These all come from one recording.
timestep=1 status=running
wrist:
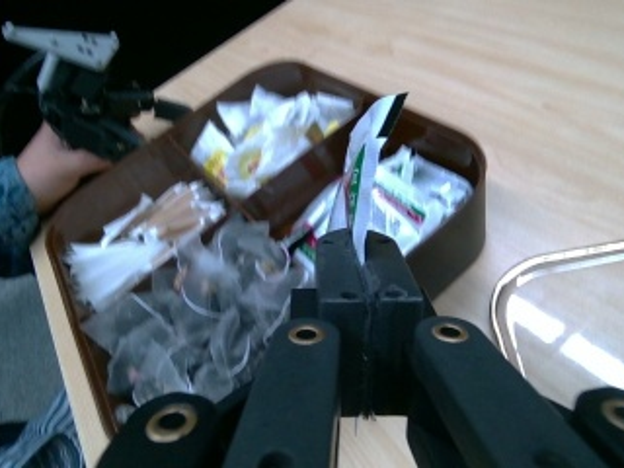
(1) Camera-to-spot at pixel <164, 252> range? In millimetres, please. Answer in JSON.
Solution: {"result_mm": 287}
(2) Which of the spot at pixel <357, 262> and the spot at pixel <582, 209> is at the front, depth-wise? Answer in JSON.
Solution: {"result": "spot at pixel <357, 262>"}
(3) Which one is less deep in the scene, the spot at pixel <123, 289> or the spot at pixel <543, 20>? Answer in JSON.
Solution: {"result": "spot at pixel <123, 289>"}
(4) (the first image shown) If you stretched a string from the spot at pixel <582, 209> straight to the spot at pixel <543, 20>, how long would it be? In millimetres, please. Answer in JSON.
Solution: {"result_mm": 233}
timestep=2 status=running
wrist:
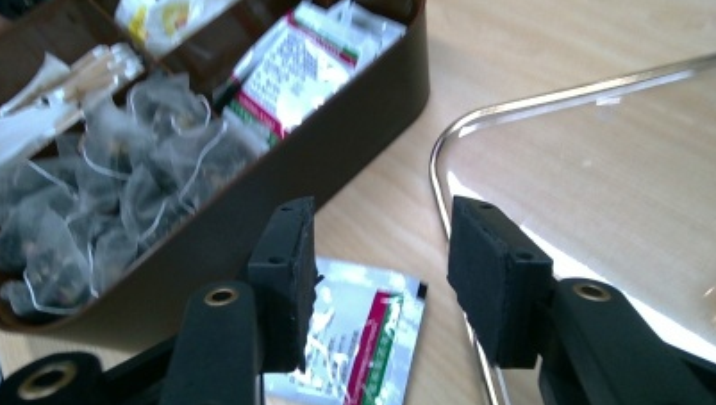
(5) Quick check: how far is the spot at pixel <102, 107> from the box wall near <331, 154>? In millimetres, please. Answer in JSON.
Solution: {"result_mm": 133}
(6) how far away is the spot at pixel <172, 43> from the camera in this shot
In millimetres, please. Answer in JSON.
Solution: {"result_mm": 245}
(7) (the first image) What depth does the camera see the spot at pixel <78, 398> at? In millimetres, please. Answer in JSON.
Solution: {"result_mm": 296}
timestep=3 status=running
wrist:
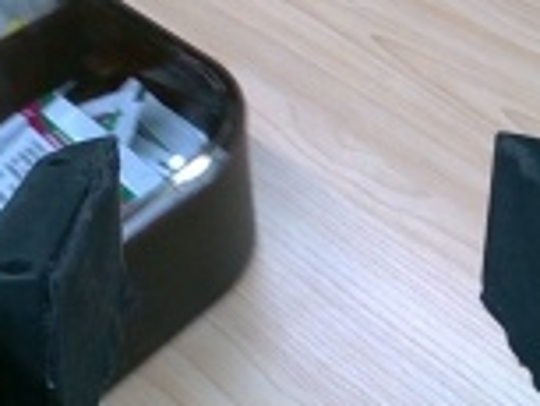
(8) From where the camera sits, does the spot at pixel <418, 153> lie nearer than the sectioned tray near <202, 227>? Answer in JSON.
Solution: {"result": false}
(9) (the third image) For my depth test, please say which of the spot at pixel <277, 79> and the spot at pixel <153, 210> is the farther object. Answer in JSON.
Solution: {"result": "spot at pixel <277, 79>"}
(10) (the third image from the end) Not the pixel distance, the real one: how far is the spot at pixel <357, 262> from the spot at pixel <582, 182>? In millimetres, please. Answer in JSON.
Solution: {"result_mm": 253}
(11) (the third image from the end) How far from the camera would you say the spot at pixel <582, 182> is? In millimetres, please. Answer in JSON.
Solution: {"result_mm": 279}
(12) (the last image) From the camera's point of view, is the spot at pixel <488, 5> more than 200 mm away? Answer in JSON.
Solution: {"result": true}
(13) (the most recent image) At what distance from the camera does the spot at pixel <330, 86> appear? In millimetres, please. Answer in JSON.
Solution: {"result_mm": 350}
